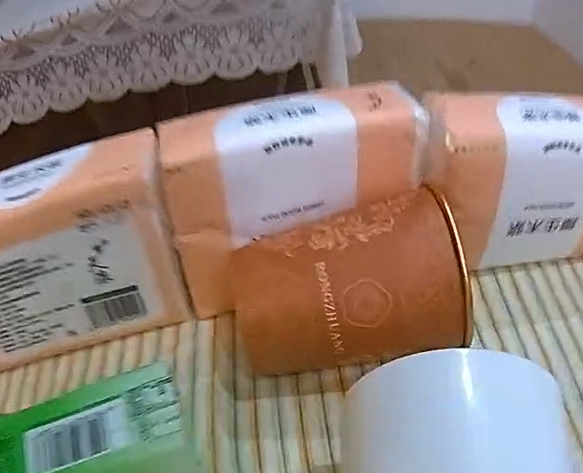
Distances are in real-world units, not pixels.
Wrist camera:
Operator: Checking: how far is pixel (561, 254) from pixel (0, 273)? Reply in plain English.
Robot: The segment joining pixel (561, 254) and pixel (0, 273) has a length of 275 millimetres.
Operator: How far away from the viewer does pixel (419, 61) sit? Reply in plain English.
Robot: Seen from the camera, pixel (419, 61) lies at a depth of 1304 millimetres.
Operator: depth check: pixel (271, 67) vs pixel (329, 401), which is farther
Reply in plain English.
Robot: Of pixel (271, 67) and pixel (329, 401), the camera is farther from pixel (271, 67).
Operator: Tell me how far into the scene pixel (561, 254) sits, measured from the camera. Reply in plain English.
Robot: The distance from the camera to pixel (561, 254) is 264 millimetres.
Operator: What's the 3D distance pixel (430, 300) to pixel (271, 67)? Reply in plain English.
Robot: distance from pixel (430, 300) to pixel (271, 67) is roughly 776 millimetres
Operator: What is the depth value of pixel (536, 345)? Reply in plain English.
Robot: The depth of pixel (536, 345) is 232 millimetres.
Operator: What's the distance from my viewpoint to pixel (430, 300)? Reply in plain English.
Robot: The depth of pixel (430, 300) is 193 millimetres.
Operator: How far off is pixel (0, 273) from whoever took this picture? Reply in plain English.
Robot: The estimated depth of pixel (0, 273) from the camera is 217 millimetres.
